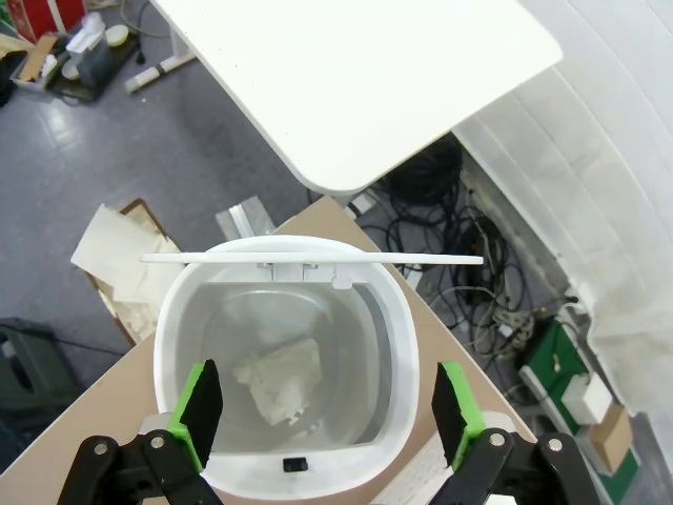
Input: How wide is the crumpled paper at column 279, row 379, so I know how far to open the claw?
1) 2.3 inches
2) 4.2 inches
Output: 1
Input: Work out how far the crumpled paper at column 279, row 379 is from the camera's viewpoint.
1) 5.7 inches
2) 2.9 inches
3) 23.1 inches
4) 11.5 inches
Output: 4
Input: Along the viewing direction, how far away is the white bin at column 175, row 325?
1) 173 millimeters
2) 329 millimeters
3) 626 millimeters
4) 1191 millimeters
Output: 1
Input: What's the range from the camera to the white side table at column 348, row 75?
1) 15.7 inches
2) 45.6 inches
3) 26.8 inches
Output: 1
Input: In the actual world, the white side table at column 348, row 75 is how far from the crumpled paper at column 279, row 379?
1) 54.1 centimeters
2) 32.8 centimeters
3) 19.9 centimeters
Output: 2
